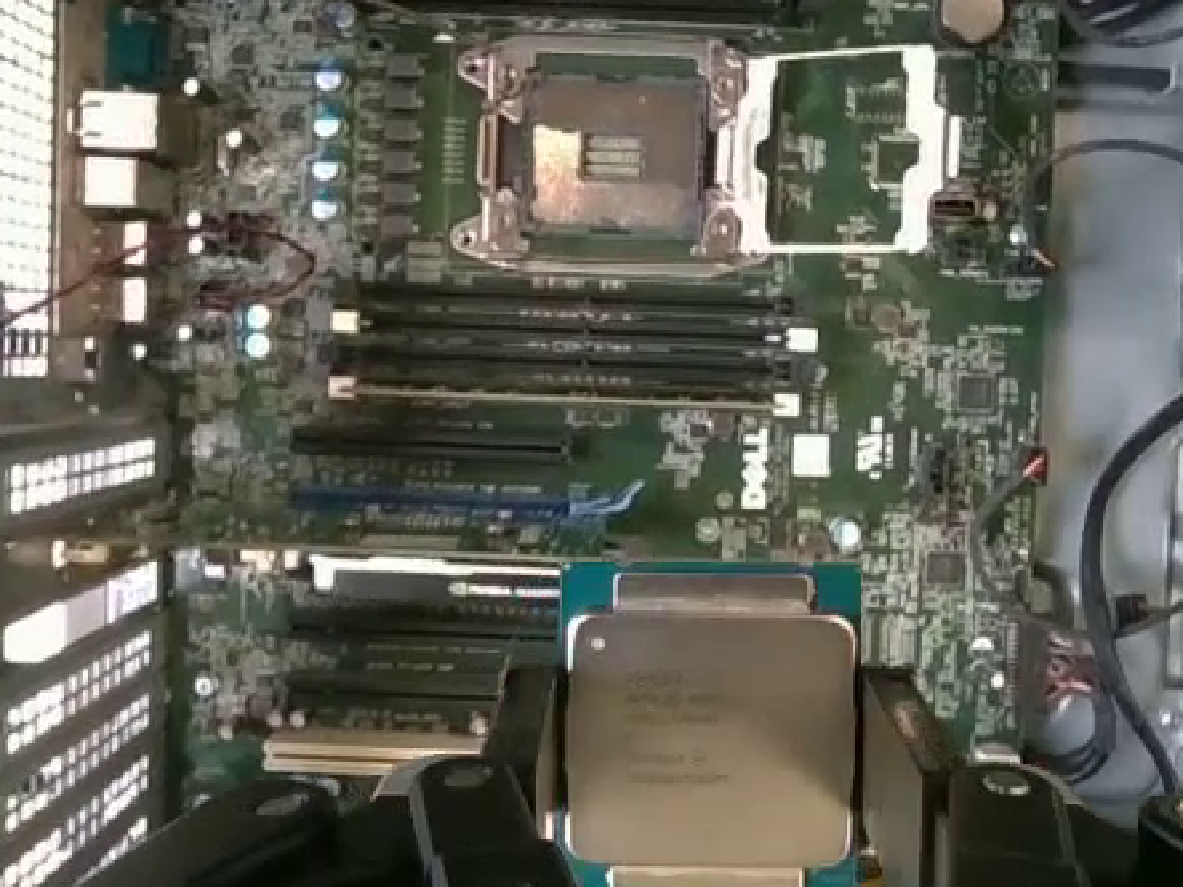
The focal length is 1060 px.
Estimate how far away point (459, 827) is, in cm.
10.0
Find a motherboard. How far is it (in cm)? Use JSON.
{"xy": [606, 195], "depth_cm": 34.2}
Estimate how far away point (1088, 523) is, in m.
0.35
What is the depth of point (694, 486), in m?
0.35
